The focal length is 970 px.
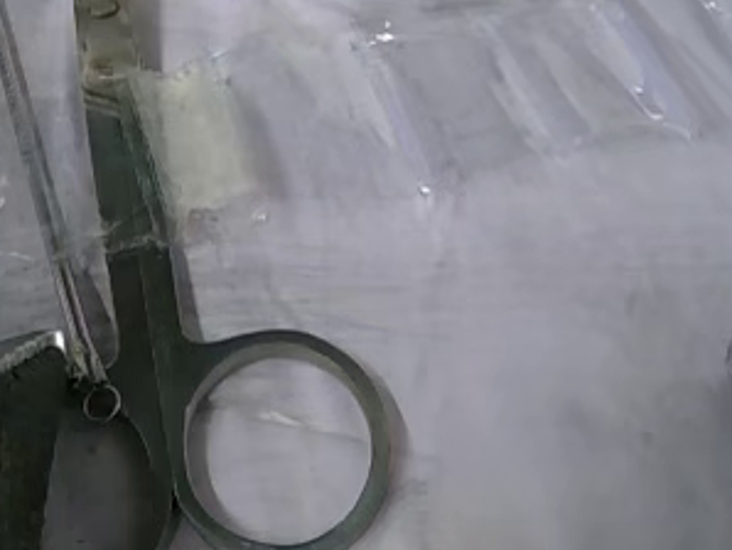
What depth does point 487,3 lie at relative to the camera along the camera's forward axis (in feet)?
0.51

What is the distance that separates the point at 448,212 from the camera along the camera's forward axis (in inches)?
4.77

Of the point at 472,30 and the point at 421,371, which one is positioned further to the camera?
the point at 472,30

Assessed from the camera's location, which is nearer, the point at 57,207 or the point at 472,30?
the point at 57,207

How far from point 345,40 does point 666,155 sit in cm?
5.0

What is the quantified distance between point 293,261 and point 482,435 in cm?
3.2

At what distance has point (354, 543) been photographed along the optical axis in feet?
0.31

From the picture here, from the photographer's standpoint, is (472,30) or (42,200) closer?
(42,200)

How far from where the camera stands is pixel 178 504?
0.318 feet

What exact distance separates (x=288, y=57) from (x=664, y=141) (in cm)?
5.4

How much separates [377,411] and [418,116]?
4.7cm

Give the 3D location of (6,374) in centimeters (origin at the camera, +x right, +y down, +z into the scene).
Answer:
(-3.3, 0.9, 8.5)

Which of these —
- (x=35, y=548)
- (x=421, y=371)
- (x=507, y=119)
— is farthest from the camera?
(x=507, y=119)

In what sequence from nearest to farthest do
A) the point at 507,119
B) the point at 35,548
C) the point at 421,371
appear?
the point at 35,548
the point at 421,371
the point at 507,119

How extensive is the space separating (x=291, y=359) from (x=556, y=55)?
0.07 m

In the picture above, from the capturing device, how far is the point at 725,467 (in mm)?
99

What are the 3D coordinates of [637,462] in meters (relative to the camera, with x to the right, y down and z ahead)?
(0.028, 0.019, 0.100)

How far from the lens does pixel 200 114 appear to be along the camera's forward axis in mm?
134

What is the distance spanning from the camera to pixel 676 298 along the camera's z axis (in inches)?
4.46

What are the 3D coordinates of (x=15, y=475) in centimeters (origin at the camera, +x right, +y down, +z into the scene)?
(-3.1, 1.8, 8.3)

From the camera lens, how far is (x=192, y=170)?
127 millimetres

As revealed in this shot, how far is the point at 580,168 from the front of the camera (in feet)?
0.41

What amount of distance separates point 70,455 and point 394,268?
43 millimetres
